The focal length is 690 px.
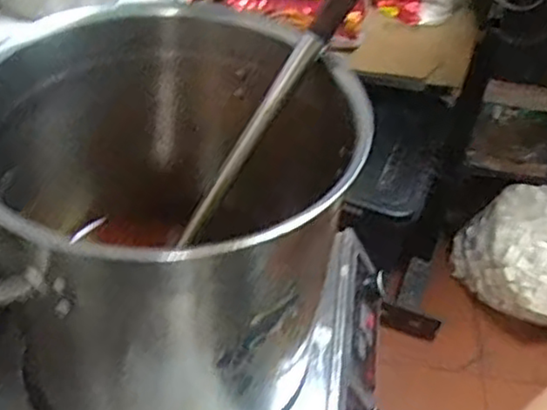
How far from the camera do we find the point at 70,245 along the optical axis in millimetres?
436

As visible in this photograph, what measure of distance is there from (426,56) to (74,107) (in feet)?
4.39

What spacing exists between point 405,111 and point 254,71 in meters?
1.31

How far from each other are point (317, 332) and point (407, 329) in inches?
43.49

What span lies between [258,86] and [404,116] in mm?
1305

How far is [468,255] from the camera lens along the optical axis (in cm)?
184.7

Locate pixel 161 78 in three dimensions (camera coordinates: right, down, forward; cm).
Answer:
(-10.6, -12.1, 66.3)

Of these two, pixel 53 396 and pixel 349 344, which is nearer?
pixel 53 396

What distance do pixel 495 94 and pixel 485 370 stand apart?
0.74 metres

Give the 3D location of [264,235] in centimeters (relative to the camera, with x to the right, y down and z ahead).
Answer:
(-0.5, 1.9, 45.3)

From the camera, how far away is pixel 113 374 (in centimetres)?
63.2

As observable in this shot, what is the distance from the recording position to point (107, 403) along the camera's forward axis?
0.63 metres

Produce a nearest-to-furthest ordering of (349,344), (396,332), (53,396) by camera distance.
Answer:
(53,396), (349,344), (396,332)

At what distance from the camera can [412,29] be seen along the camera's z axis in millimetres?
1854

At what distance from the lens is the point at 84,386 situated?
635 millimetres

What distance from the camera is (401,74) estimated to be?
5.767ft

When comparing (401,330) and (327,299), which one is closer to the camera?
(327,299)

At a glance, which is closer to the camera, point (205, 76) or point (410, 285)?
point (205, 76)

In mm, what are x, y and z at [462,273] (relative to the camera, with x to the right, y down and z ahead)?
(527, 191, 1911)

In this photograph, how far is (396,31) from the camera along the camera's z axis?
1861mm

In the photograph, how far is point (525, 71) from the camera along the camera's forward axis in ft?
6.11

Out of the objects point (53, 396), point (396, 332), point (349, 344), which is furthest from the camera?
point (396, 332)

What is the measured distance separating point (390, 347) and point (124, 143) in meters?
1.24
